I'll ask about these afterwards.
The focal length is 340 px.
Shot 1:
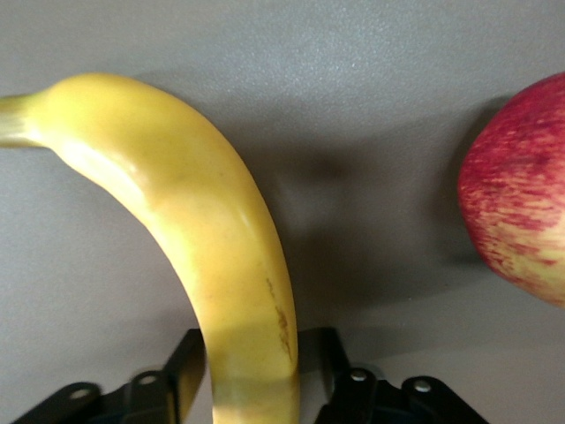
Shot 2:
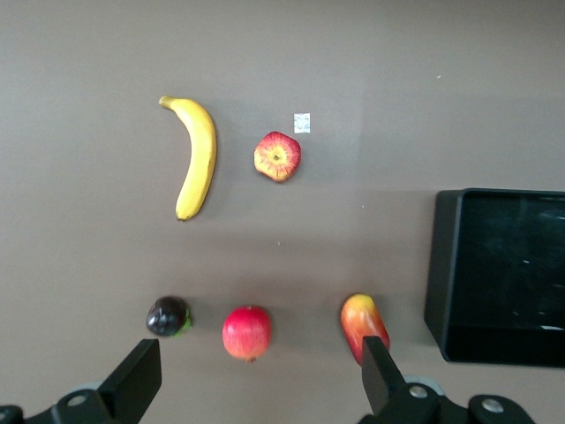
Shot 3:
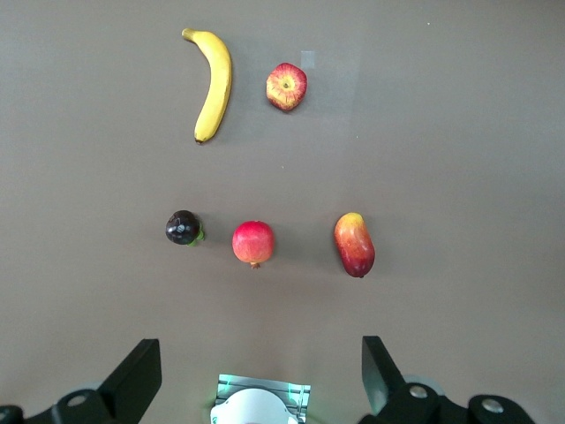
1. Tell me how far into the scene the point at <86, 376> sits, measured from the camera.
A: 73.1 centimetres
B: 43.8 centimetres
A
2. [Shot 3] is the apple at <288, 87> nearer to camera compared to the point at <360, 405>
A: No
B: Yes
B
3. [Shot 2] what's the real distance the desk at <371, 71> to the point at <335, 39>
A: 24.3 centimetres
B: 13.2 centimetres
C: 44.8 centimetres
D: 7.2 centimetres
D
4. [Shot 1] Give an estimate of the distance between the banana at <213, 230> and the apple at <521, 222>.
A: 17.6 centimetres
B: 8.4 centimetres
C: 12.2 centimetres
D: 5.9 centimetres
B
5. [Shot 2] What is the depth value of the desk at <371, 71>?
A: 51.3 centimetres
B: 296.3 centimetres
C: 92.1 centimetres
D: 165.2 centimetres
A
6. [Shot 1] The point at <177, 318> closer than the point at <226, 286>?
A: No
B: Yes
A
